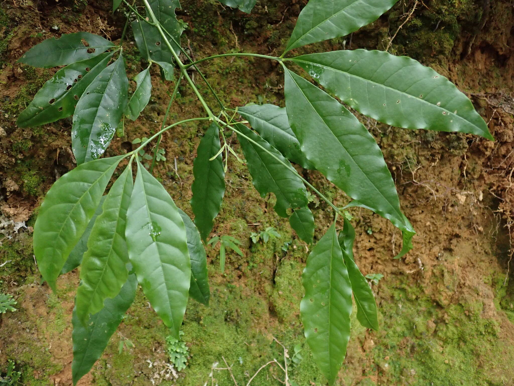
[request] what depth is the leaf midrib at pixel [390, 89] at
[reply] approximately 0.228 m
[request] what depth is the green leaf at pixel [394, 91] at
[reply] approximately 0.227 m
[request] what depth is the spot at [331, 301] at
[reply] approximately 0.265 m
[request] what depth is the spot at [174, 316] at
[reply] approximately 0.213 m
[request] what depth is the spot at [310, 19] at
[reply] approximately 0.241 m
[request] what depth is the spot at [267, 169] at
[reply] approximately 0.323 m
